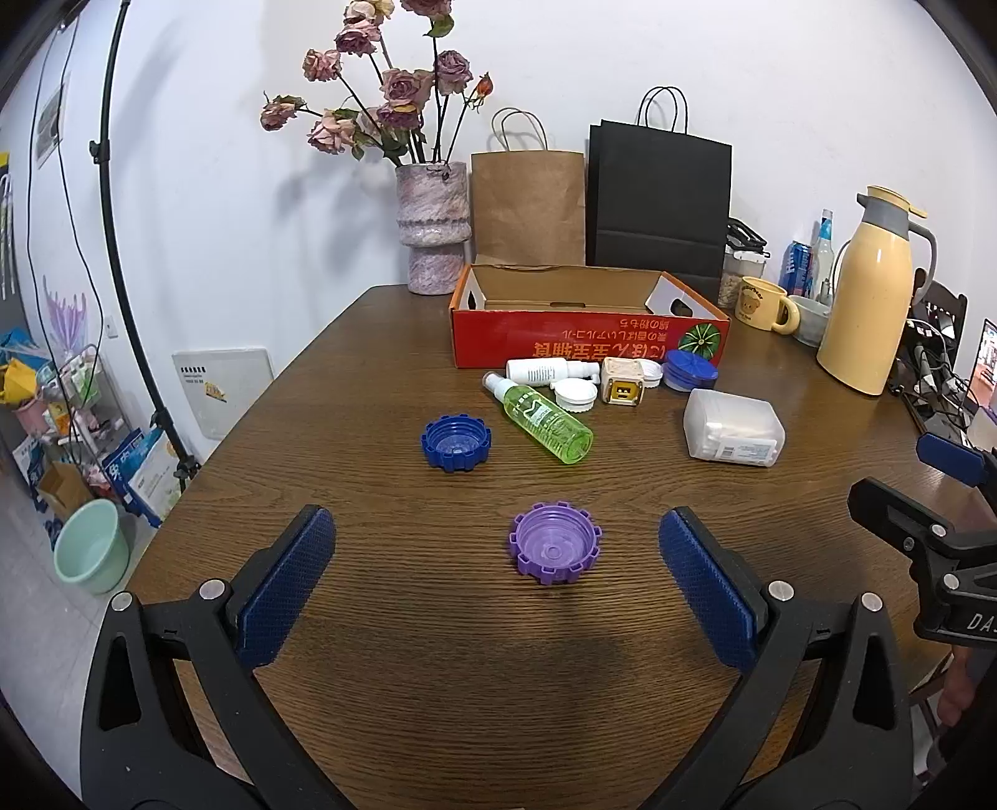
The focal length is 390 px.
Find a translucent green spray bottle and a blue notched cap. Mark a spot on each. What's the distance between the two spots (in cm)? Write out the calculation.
Translucent green spray bottle: at (544, 419), depth ≈ 30.0 cm
Blue notched cap: at (455, 441), depth ≈ 30.3 cm
Gap across the image ≈ 7.2 cm
Depth gap = 30.3 − 30.0 = 0.3 cm
Total distance = √(gap across the image² + depth gap²) = √(7.2² + 0.3²) = 7.2 cm
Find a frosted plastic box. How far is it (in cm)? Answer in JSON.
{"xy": [733, 425], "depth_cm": 27.0}
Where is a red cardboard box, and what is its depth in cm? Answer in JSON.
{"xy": [586, 340], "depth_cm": 40.5}
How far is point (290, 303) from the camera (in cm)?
79.5
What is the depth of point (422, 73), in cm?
40.0
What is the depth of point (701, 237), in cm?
57.5
